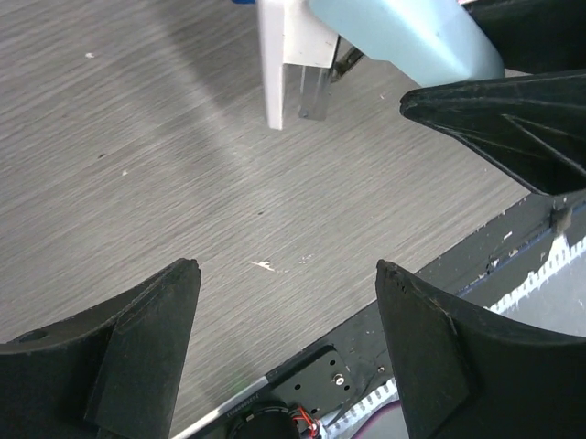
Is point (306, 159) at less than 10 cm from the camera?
nope
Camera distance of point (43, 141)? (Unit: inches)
8.6 in
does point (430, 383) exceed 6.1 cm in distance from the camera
yep
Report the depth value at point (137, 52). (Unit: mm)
223 mm
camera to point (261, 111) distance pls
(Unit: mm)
261 mm
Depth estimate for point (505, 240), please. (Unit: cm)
39.5 cm
